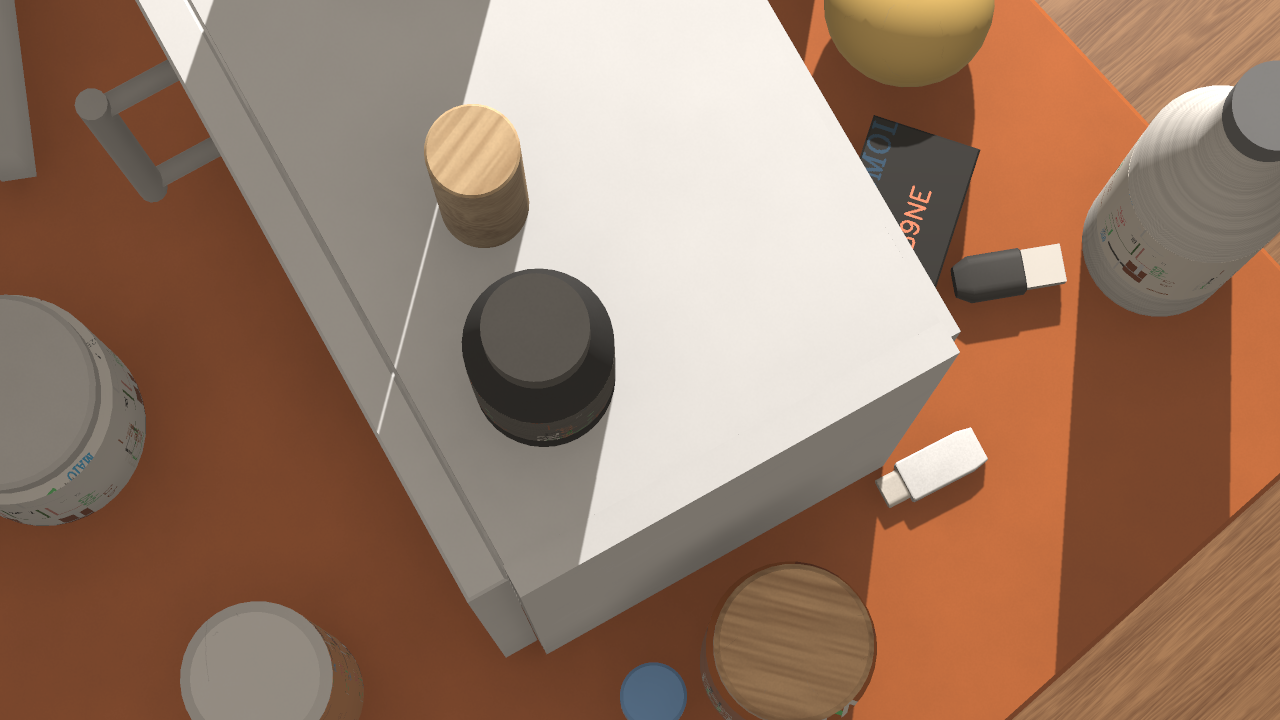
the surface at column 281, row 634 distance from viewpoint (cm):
106.0
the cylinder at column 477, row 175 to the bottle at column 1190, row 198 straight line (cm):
31.2
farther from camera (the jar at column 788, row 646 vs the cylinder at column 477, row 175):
jar
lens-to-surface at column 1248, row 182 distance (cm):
103.3
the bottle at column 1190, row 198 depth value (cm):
105.9
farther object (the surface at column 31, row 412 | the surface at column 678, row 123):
surface at column 31, row 412
